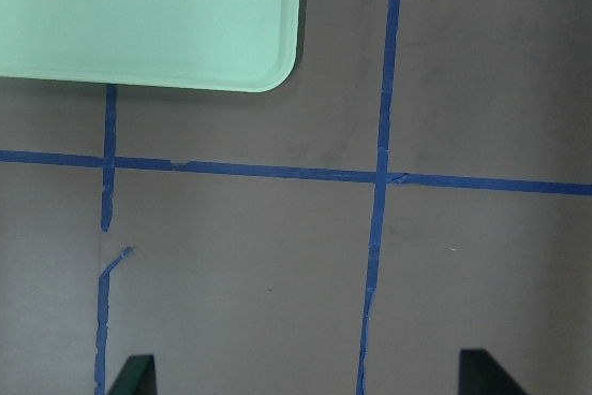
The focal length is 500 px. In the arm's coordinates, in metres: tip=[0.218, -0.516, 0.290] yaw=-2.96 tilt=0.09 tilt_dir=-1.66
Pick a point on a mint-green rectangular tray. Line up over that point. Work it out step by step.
Mint-green rectangular tray: pixel (182, 5)
Where the gripper would land: (276, 242)
Offset right in the image ~ -0.076 m
Offset up in the image ~ 0.206 m
Image right, in the arm's axes = (cos(yaw), sin(yaw)) = (cos(-2.96), sin(-2.96)) = (-0.984, -0.181)
Image up, in the arm's axes = (-sin(yaw), cos(yaw)) = (0.181, -0.984)
Move = offset right * image right + offset up * image up = -0.076 * (-0.984, -0.181) + 0.206 * (0.181, -0.984) = (0.112, -0.189) m
Target = tip + move = (0.218, -0.516) + (0.112, -0.189) = (0.330, -0.705) m
Distance to move = sqrt(0.112**2 + (-0.189)**2) = 0.220 m
Already lined up (within 0.02 m)? 0.220 >= 0.02, so no
